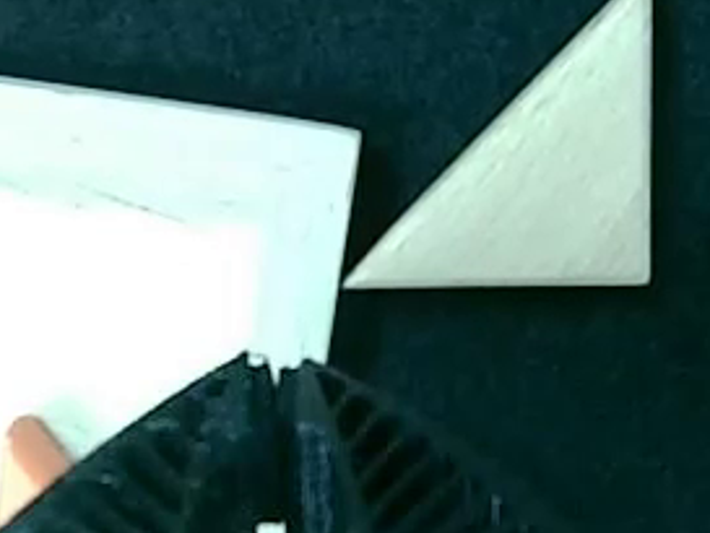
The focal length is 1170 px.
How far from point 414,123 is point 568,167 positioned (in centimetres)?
1.9

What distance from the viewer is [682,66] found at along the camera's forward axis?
135 mm

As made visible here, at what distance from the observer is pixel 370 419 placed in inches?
4.68

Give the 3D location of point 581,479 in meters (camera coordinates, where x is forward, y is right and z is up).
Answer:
(0.143, 0.028, -0.026)

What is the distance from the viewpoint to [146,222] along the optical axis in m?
0.14

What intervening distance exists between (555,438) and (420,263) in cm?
2.7

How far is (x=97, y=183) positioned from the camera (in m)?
0.14

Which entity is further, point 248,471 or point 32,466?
point 32,466

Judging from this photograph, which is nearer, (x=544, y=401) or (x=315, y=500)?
(x=315, y=500)

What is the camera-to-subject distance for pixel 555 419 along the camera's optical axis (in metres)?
0.14

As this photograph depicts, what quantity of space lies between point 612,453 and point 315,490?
0.04m

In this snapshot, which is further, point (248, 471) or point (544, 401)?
point (544, 401)

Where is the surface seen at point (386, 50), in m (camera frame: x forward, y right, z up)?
(0.137, 0.004, 0.025)

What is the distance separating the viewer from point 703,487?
0.467 ft

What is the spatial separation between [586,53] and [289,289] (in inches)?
1.78

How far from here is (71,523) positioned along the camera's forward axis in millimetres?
103

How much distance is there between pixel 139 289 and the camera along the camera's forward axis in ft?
0.48

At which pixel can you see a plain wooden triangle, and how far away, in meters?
[560,178], 0.136 meters
